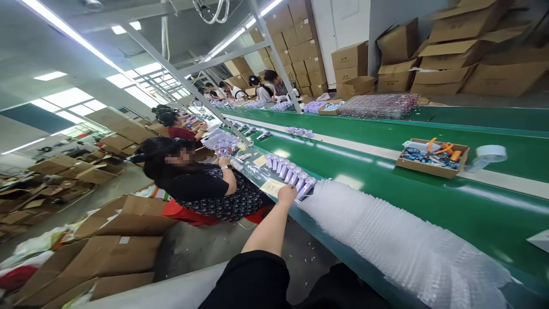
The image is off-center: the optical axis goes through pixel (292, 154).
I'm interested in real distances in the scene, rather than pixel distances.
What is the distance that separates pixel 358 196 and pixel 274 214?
32.0 cm

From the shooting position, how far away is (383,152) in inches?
29.08

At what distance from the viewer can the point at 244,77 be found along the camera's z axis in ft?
10.71

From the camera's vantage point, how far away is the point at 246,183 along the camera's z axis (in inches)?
41.16

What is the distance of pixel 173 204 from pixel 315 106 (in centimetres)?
215.0

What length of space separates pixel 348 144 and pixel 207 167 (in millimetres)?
980

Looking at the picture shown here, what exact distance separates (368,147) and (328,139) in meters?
0.28

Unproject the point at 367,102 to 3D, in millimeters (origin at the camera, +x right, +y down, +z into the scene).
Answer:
(605, -558, 1090)

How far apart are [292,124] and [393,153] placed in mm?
1349

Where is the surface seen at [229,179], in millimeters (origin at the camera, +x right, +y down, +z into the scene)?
(-420, 221, 892)

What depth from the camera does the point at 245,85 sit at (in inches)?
132.97

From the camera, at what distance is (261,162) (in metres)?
1.04

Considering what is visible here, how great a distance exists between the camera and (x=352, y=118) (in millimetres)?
1120

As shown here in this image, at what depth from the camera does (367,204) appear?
479 mm

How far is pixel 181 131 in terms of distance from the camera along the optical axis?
1920 millimetres

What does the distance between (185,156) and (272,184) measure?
64.7 cm

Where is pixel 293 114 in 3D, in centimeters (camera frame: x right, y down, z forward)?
(1.3, -67.4, 174.2)

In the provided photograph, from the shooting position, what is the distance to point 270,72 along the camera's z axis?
6.012ft
